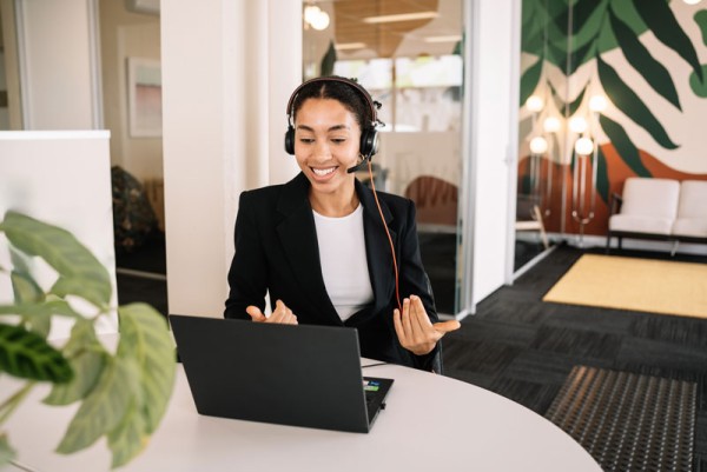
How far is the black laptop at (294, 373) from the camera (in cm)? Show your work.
Endpoints: (183, 367), (393, 383)
Physical size ≈ 34.9 cm
Size in the image = √((393 - 183)² + (383 - 367)²) = 211 px
Focal length ≈ 700 px
Depth = focal length · physical size / size in the image = 700 · 34.9 / 211 = 115.8 cm
